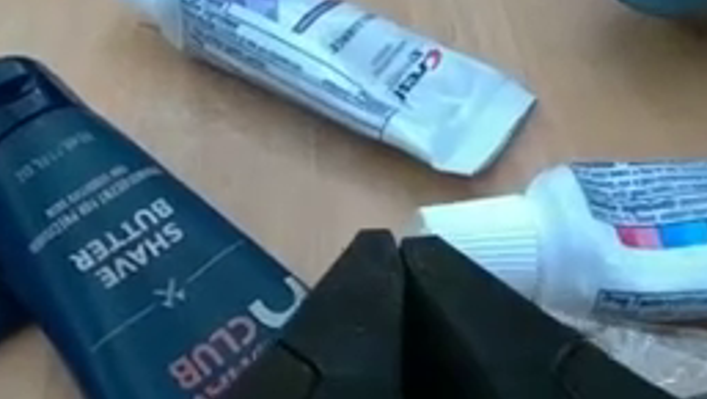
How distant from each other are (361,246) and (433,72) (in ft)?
0.293

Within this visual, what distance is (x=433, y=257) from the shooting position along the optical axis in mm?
100

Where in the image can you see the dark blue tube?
[204, 370]

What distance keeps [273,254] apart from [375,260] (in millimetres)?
75

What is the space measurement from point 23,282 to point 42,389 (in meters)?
0.018

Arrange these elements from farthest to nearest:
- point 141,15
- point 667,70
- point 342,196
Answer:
point 141,15, point 667,70, point 342,196

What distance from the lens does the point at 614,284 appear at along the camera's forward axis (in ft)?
0.476

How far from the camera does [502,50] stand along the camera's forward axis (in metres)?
0.208

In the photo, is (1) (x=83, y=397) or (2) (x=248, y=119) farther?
(2) (x=248, y=119)

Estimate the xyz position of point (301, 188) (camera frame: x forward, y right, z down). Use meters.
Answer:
(0.181, -0.011, -0.002)

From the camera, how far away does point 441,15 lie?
0.717 feet

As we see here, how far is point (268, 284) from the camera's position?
147 millimetres

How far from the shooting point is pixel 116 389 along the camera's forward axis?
0.137m

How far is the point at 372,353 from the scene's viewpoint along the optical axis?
7.5cm

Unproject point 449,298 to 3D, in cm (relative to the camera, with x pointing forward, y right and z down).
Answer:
(8.7, 0.9, 0.9)

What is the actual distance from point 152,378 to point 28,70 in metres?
0.067

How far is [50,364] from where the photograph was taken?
6.10 inches

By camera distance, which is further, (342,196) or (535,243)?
(342,196)
